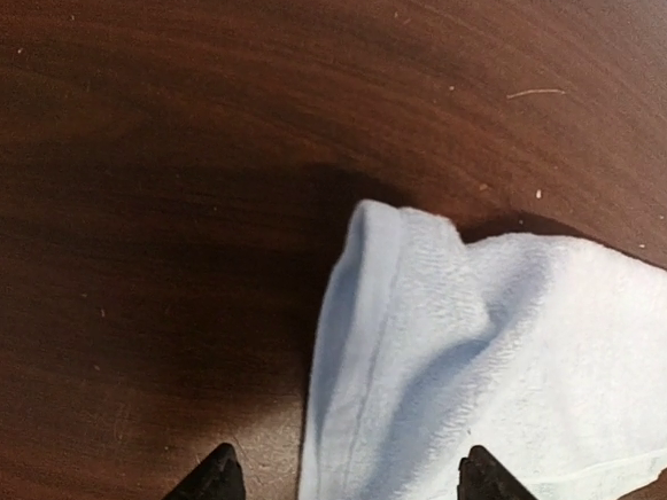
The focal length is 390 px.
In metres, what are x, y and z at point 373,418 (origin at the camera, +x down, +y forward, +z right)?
(0.065, 0.139, 0.015)

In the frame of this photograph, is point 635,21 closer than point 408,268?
No

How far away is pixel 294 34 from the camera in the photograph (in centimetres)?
14.6

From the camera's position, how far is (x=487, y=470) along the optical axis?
0.074 meters

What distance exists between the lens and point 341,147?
0.150 meters

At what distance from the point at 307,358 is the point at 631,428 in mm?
256

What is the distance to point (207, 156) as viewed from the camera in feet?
0.441

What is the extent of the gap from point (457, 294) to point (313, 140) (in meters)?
0.082

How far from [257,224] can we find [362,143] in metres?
0.053

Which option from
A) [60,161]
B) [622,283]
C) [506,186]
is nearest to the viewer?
[60,161]

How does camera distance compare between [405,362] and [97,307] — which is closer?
[97,307]

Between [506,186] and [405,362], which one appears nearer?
[405,362]

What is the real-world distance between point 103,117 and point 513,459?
0.242 metres

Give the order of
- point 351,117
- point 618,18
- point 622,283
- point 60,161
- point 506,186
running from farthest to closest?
point 618,18
point 622,283
point 506,186
point 351,117
point 60,161

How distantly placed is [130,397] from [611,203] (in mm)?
281

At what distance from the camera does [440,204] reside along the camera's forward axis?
163mm

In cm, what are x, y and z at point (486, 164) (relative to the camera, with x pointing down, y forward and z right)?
(-4.1, 17.2, 7.3)

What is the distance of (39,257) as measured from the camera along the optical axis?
11.3 centimetres

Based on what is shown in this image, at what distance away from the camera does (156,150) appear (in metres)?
0.129

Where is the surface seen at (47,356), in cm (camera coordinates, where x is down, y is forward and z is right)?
(3.8, 11.2, -10.6)

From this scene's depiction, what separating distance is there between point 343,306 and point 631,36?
358 millimetres

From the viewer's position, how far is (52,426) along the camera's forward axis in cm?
11.0

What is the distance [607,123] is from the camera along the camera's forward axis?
0.211 meters
